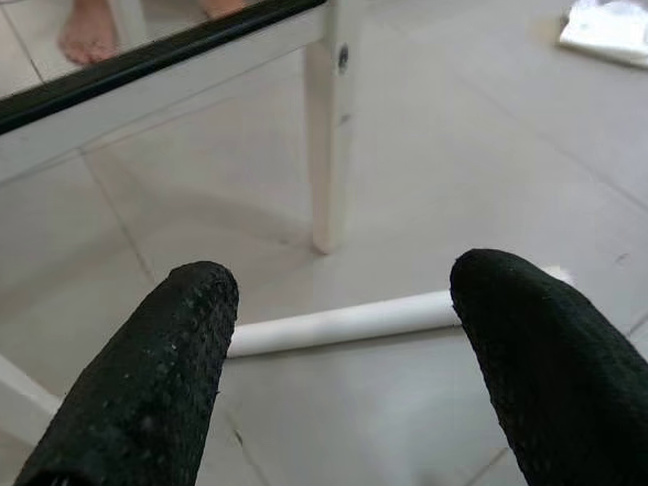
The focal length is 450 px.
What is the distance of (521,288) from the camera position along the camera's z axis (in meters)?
0.080

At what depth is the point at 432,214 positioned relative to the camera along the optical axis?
583 mm

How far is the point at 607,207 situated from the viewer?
0.616m

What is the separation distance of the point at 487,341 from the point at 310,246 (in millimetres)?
465

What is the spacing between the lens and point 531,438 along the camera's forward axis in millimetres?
72

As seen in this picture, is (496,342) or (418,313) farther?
(418,313)

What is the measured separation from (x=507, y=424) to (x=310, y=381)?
396mm

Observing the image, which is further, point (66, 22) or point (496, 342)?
point (66, 22)

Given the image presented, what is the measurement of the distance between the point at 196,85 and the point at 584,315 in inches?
10.92

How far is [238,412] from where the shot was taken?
445 mm

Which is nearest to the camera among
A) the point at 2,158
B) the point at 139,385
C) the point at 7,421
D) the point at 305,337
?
the point at 139,385

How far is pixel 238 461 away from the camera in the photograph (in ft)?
1.378

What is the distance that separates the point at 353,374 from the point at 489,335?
39.6cm

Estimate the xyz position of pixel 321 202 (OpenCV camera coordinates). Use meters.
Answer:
(-0.003, -0.044, 0.487)

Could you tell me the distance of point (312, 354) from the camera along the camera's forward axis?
0.477 meters

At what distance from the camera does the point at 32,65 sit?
757mm

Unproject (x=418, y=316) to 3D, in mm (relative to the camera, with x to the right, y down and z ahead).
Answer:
(98, 77, 470)

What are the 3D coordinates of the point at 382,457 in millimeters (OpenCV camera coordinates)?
(55, 200, 419)

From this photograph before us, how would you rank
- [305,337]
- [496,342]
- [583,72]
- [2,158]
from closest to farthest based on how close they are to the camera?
[496,342]
[2,158]
[305,337]
[583,72]

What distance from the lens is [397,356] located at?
1.559 ft

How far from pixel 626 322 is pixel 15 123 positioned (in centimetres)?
59.4

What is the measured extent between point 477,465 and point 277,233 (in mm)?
331
